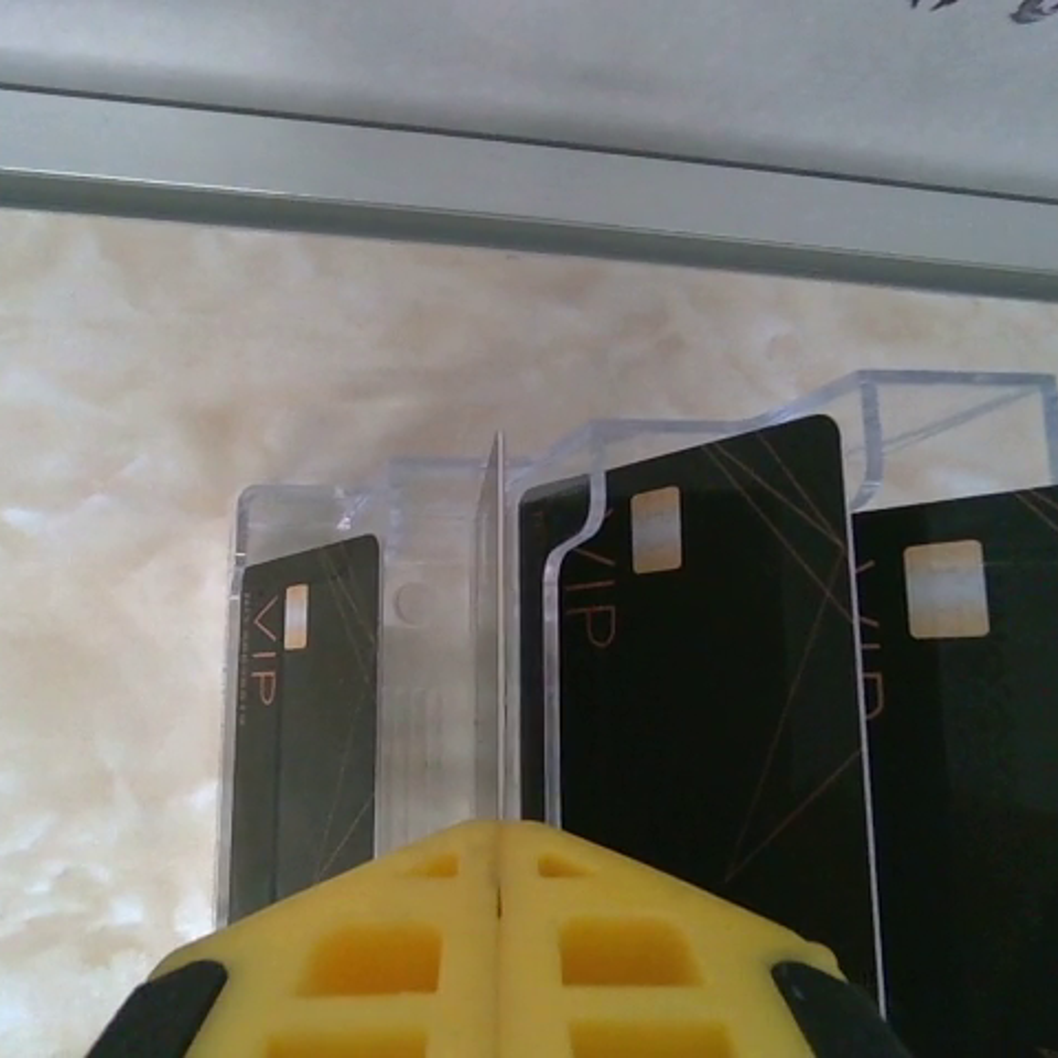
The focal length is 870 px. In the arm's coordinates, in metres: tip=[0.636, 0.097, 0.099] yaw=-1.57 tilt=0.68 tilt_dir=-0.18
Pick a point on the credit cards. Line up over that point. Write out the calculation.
Credit cards: pixel (695, 686)
Going straight down, the gripper lands at: (441, 802)
Error right in the picture ≈ 0.026 m
Error up in the picture ≈ 0.019 m
Picture right, in the arm's axes = (cos(yaw), sin(yaw)) = (cos(-1.57), sin(-1.57)) = (0.001, -1.000)
Picture up, in the arm's axes = (-sin(yaw), cos(yaw)) = (1.000, 0.001)
Move = error right × picture right + error up × picture up = 0.026 × (0.001, -1.000) + 0.019 × (1.000, 0.001) = (0.019, -0.026) m
Goal = tip + move = (0.636, 0.097) + (0.019, -0.026) = (0.655, 0.071) m
Distance to move = √(0.019² + (-0.026)²) = 0.032 m
Lined up before the move (within 0.02 m)? 0.032 ≥ 0.02, so no
